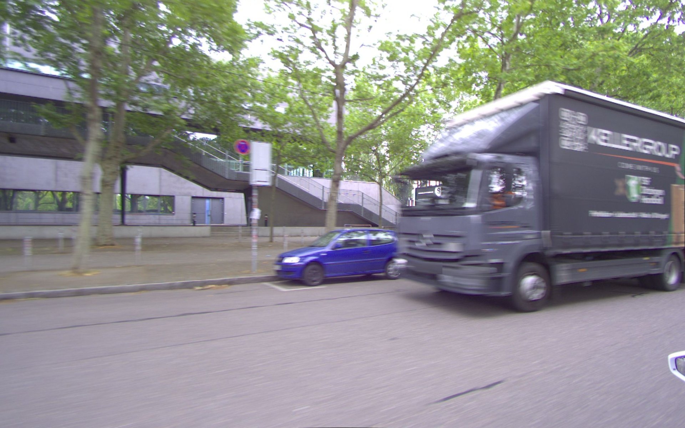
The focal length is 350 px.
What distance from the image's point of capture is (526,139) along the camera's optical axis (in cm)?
618

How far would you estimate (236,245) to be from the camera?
16.6 m

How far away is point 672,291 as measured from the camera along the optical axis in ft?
24.6

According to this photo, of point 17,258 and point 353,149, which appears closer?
point 17,258

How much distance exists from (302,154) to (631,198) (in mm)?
15111

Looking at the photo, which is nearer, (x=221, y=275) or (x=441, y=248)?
(x=441, y=248)

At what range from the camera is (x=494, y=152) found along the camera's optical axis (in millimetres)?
6188

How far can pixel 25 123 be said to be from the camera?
1855cm

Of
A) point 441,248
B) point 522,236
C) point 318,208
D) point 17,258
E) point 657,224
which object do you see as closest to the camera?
point 522,236

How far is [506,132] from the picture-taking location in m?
6.26

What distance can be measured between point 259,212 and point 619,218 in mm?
23580

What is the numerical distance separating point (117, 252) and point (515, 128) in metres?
13.7

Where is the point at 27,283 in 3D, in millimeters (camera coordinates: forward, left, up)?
(7791, 7042, -1415)

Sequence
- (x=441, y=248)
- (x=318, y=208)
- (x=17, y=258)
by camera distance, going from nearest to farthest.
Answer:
(x=441, y=248)
(x=17, y=258)
(x=318, y=208)

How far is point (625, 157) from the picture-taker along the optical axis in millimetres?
7071

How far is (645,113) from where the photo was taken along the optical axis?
7.50m

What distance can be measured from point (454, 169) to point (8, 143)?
2762 centimetres

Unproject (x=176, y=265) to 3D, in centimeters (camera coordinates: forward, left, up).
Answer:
(1073, 517, -143)

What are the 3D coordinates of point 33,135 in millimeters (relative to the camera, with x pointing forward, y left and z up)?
(19585, 17382, 4356)

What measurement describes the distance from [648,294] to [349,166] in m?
16.3

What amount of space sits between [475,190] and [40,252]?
49.2 feet

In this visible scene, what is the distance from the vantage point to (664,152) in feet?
26.1

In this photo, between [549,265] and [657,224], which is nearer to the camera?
[549,265]
